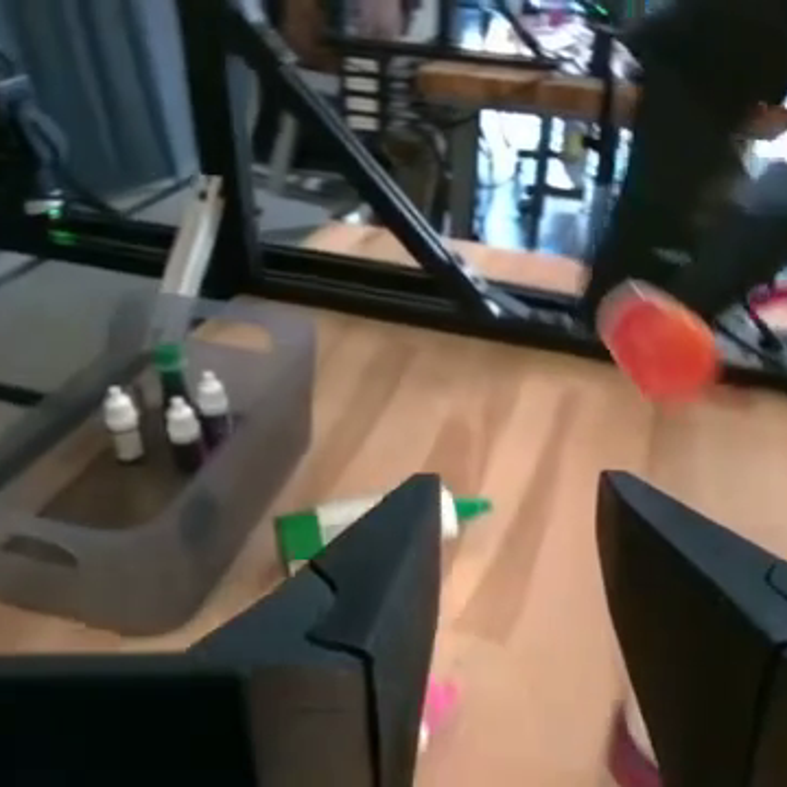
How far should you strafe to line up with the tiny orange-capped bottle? 3.0 centimetres to the right
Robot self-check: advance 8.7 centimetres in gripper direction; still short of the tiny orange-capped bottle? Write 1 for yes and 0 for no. 0
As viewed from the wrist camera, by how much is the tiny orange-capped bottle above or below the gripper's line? 1.2 centimetres up
